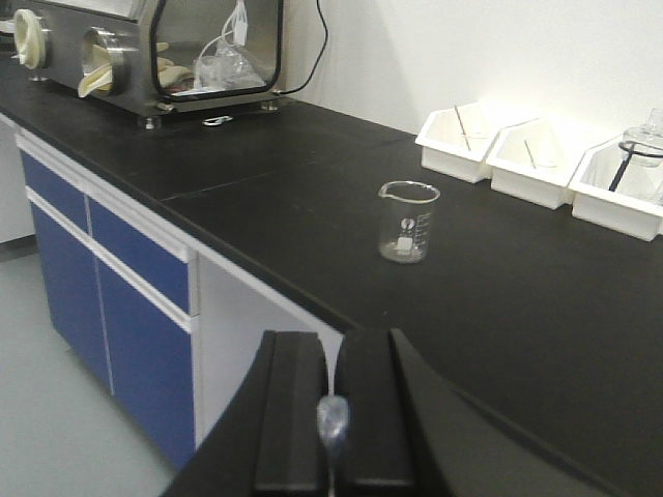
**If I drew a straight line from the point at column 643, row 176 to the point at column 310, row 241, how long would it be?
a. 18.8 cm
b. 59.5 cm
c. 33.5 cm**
b. 59.5 cm

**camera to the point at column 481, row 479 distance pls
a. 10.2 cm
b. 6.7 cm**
b. 6.7 cm

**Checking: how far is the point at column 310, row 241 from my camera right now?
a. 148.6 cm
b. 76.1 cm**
b. 76.1 cm

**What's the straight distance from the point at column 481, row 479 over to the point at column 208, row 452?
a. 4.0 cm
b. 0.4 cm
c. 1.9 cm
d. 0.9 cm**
a. 4.0 cm

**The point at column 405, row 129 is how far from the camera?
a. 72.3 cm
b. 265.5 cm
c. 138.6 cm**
c. 138.6 cm

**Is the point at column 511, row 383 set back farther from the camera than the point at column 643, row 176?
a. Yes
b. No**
b. No

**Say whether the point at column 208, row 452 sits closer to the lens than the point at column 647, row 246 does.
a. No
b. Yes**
b. Yes

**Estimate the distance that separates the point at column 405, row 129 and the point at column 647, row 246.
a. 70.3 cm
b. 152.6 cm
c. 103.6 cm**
a. 70.3 cm

